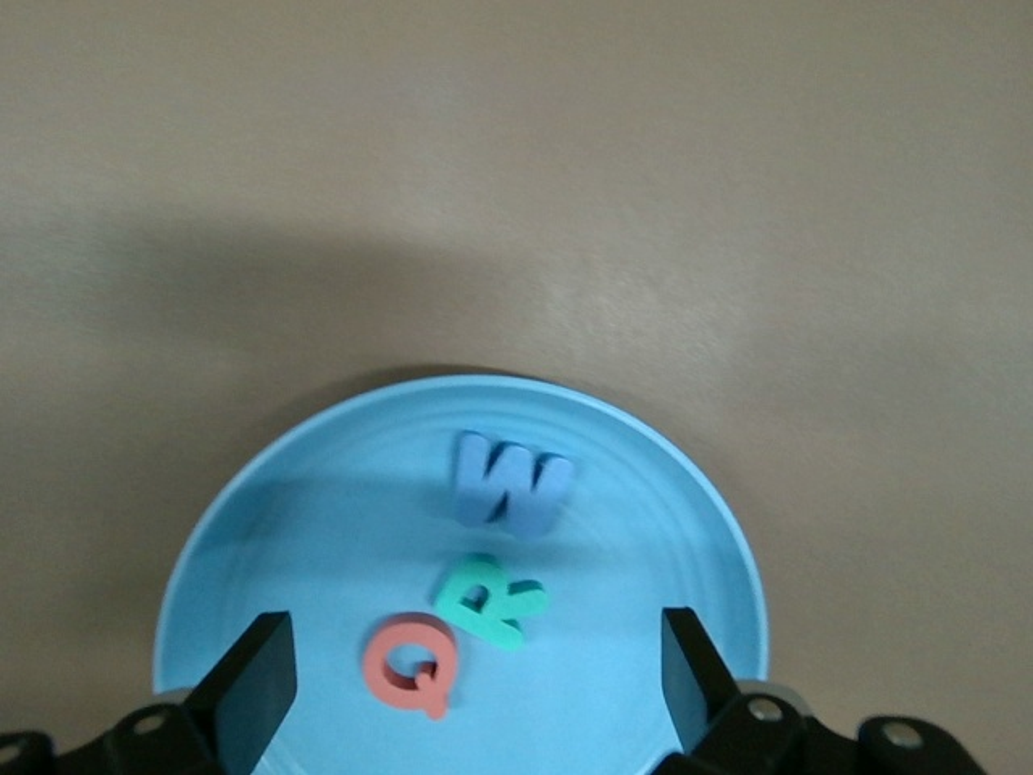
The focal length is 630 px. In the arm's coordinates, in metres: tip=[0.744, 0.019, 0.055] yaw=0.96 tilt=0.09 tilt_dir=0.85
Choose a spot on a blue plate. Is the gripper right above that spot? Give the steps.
Blue plate: at (680, 515)
Spot straight below the gripper: (474, 545)
Error right in the image ~ 0.070 m
Error up in the image ~ 0.010 m
Image right, in the arm's axes = (cos(yaw), sin(yaw)) = (cos(0.96), sin(0.96)) = (0.574, 0.819)
Image up, in the arm's axes = (-sin(yaw), cos(yaw)) = (-0.819, 0.574)
Move = error right * image right + error up * image up = 0.070 * (0.574, 0.819) + 0.010 * (-0.819, 0.574) = (0.032, 0.063) m
Goal = tip + move = (0.744, 0.019) + (0.032, 0.063) = (0.776, 0.082) m
Length of the move = sqrt(0.032**2 + 0.063**2) = 0.071 m
Lined up (within 0.02 m)? 0.071 >= 0.02, so no
